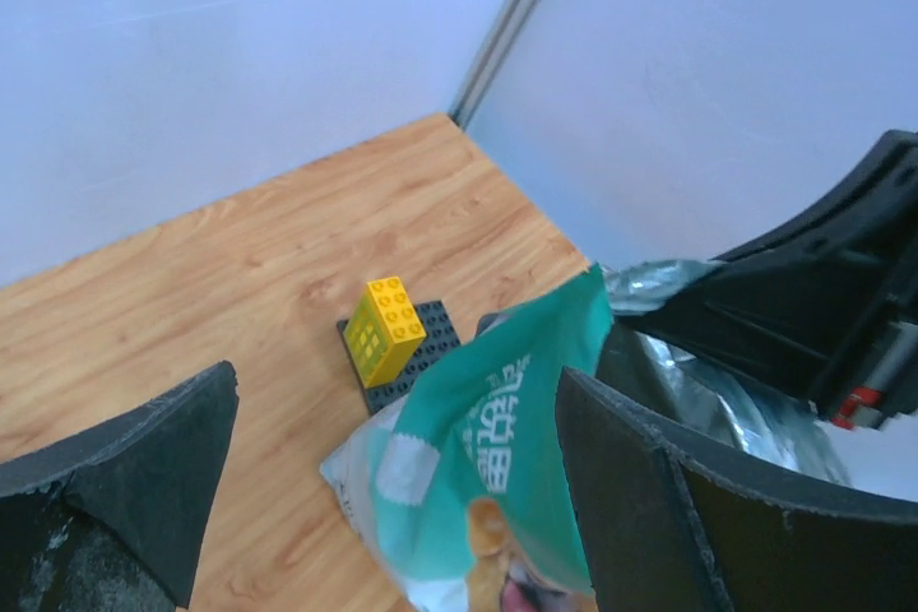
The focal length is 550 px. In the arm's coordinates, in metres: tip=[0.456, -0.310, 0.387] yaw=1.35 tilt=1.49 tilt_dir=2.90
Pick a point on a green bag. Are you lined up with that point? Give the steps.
Green bag: at (444, 474)
Going straight down, the gripper lands at: (261, 575)
Error right in the picture ≈ 0.061 m
Error up in the picture ≈ 0.014 m
Picture right, in the arm's axes = (cos(yaw), sin(yaw)) = (cos(1.35), sin(1.35)) = (0.219, 0.976)
Picture up, in the arm's axes = (-sin(yaw), cos(yaw)) = (-0.976, 0.219)
Move = error right · picture right + error up · picture up = 0.061 · (0.219, 0.976) + 0.014 · (-0.976, 0.219) = (0.000, 0.063) m
New position = tip + move = (0.456, -0.310) + (0.000, 0.063) = (0.456, -0.247) m
Length of the move = √(0.000² + 0.063²) = 0.063 m
Lined up (within 0.02 m)? 0.063 ≥ 0.02, so no
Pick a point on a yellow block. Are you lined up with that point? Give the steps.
Yellow block: at (384, 330)
Going straight down, the gripper lands at: (261, 575)
Error right in the picture ≈ 0.069 m
Error up in the picture ≈ 0.182 m
Picture right, in the arm's axes = (cos(yaw), sin(yaw)) = (cos(1.35), sin(1.35)) = (0.219, 0.976)
Picture up, in the arm's axes = (-sin(yaw), cos(yaw)) = (-0.976, 0.219)
Move = error right · picture right + error up · picture up = 0.069 · (0.219, 0.976) + 0.182 · (-0.976, 0.219) = (-0.163, 0.107) m
New position = tip + move = (0.456, -0.310) + (-0.163, 0.107) = (0.293, -0.203) m
Length of the move = √((-0.163)² + 0.107²) = 0.195 m
Lined up (within 0.02 m)? 0.195 ≥ 0.02, so no
